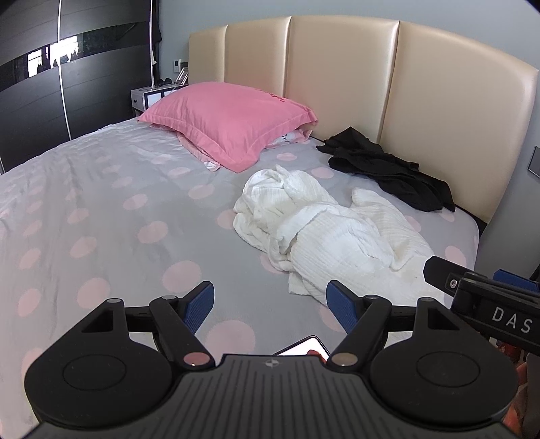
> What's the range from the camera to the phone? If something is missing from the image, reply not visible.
12.5 in
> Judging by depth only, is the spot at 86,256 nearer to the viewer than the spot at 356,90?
yes
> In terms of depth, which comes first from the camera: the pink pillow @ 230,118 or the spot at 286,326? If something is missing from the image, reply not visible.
the spot at 286,326
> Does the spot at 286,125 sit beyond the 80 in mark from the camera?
no
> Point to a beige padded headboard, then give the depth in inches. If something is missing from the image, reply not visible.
338,74, 31.1 in
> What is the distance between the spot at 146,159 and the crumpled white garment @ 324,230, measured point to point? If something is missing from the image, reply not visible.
28.2 in
